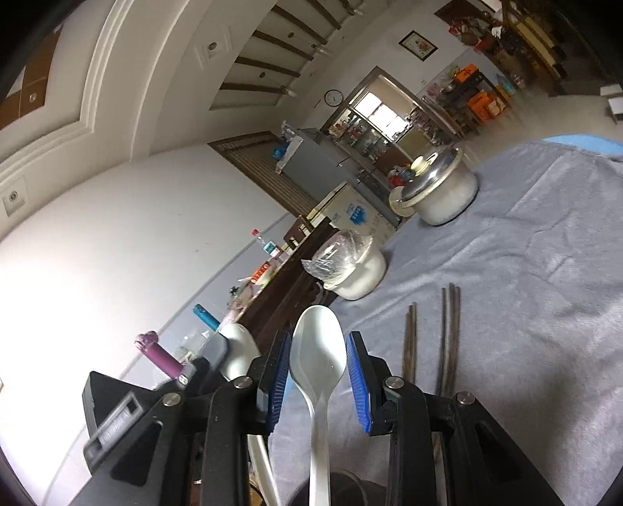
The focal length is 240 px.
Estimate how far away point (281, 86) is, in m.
2.647
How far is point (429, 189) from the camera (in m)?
0.430
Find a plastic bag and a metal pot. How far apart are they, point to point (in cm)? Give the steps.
Plastic bag: at (336, 259), depth ≈ 57.1 cm
Metal pot: at (442, 188), depth ≈ 42.5 cm
Difference across the image ≈ 25.7 cm
Depth difference = 57.1 − 42.5 = 14.6 cm
Straight-line distance = √(difference across the image² + depth difference²) = √(25.7² + 14.6²) = 29.6 cm
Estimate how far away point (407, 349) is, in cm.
31.8
